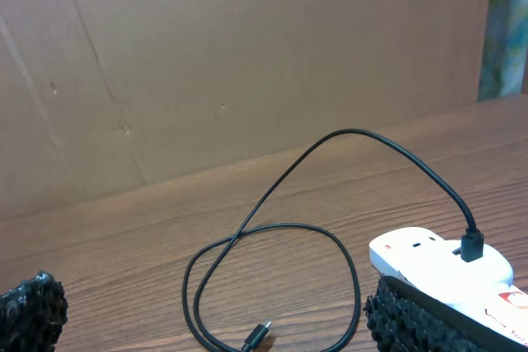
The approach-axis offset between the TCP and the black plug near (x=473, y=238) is 11.6 cm.
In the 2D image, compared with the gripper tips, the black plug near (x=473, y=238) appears higher.
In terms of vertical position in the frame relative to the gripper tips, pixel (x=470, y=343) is further down.
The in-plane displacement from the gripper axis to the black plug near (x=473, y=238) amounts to 18.0 cm right and 6.4 cm down.
